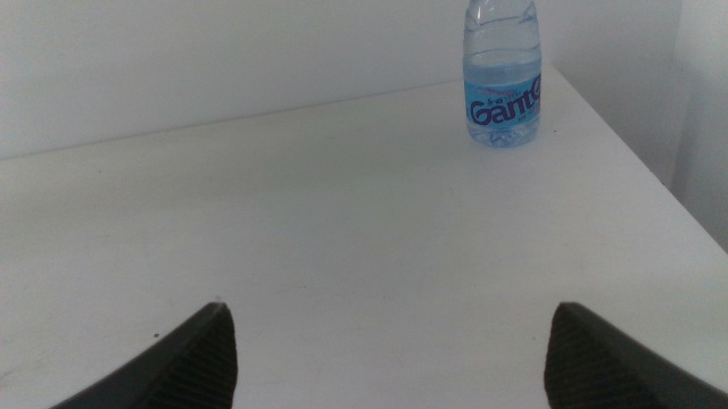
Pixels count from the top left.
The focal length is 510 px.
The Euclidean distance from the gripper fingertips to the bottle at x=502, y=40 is 35 cm.
